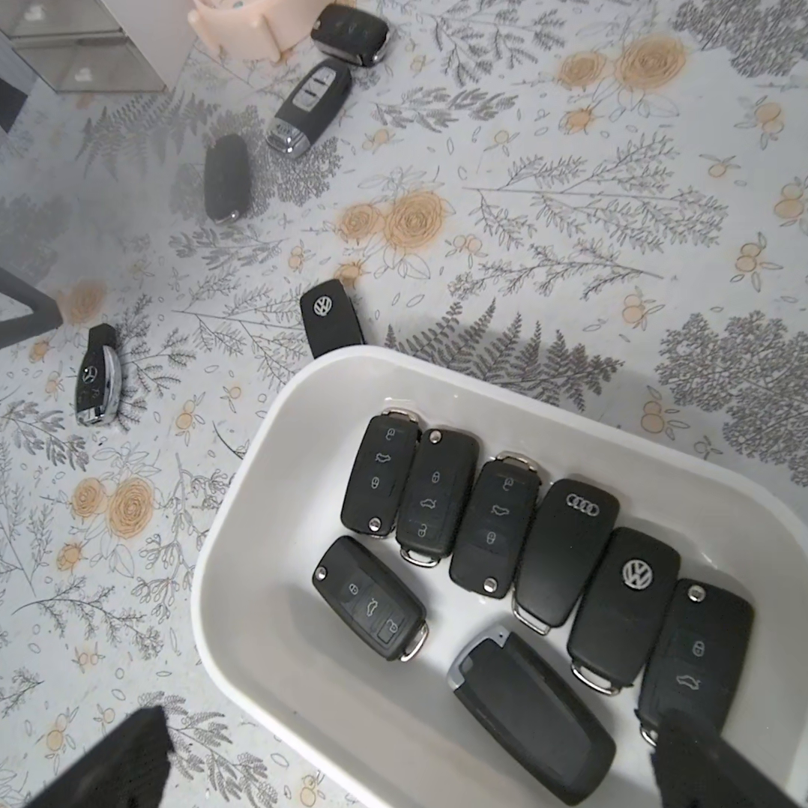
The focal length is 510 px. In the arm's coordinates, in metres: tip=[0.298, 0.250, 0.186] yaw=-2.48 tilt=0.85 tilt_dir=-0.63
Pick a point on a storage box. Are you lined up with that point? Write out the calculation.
Storage box: pixel (270, 482)
Where the gripper would land if lowered straight down: (509, 681)
Offset right in the image ≈ -0.118 m
Offset up in the image ≈ 0.089 m
Image right, in the arm's axes = (cos(yaw), sin(yaw)) = (cos(-2.48), sin(-2.48)) = (-0.789, -0.614)
Image up, in the arm's axes = (-sin(yaw), cos(yaw)) = (0.614, -0.789)
Move = offset right * image right + offset up * image up = -0.118 * (-0.789, -0.614) + 0.089 * (0.614, -0.789) = (0.148, 0.002) m
New position = tip + move = (0.298, 0.250) + (0.148, 0.002) = (0.446, 0.252) m
Length of the move = sqrt(0.148^2 + 0.002^2) = 0.148 m
Lined up (within 0.02 m)? 0.148 >= 0.02, so no
